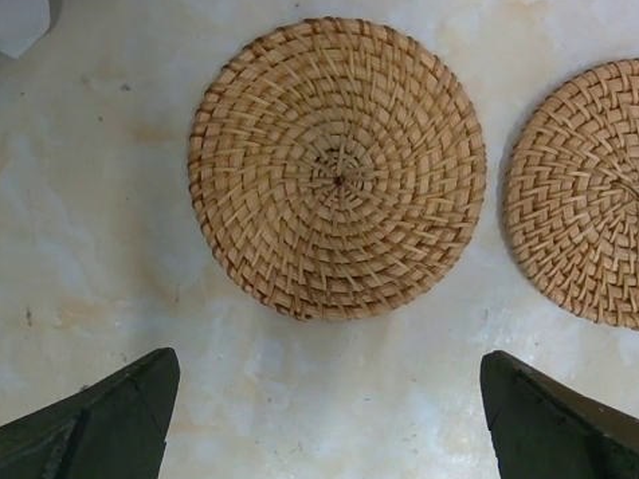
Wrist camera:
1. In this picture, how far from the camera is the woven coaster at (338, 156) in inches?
approximately 7.3 inches
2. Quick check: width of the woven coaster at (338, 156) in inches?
approximately 4.1 inches
